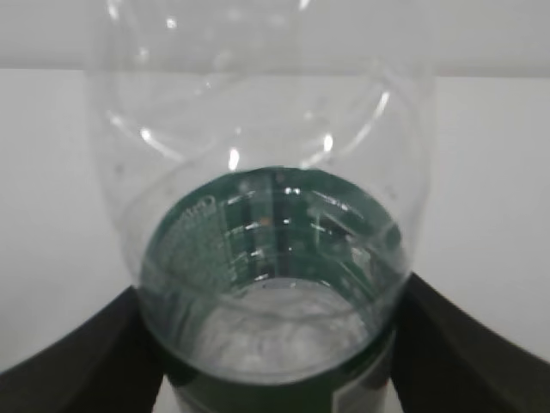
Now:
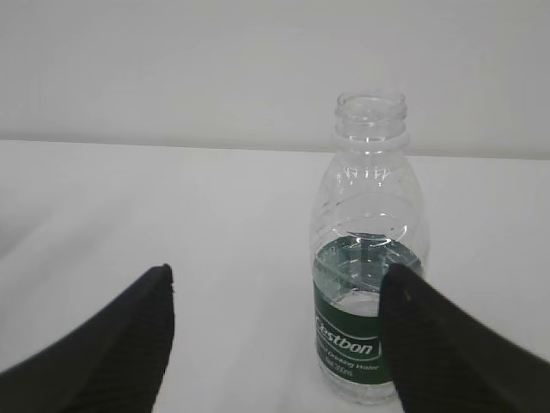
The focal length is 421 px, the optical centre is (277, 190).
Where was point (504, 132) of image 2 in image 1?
[493, 40]
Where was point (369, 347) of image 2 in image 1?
out of view
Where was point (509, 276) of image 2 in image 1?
[523, 241]
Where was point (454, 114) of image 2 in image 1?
[428, 14]
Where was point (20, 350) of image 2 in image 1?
out of view
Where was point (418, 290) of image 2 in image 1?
on the gripper
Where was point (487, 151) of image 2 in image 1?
[469, 70]
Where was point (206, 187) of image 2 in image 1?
[74, 118]
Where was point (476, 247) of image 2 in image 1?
[467, 196]
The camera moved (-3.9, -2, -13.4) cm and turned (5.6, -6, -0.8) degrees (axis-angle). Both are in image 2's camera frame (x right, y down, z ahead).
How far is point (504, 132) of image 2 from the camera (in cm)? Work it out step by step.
Match in image 1: (493, 40)
Lens distortion: small
Corrected for the turn = (493, 40) rotated by (-5.6, 6, 0.8) degrees = (546, 81)
Shift in y = 81 − 132 = -51 px
Pixels from centre = 81 − 190 = -109 px
Depth = (focal length × move down − pixels from centre × move ahead) / shift = (421 × (-2) − (-109) × (-13.4)) / (-51) = (-842 − 1460.6) / (-51) = -2302.6 / (-51) = 45.1 cm
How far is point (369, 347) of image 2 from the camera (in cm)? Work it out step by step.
Match in image 1: out of view, so can't triangulate
Depth ≈ 20.6 cm
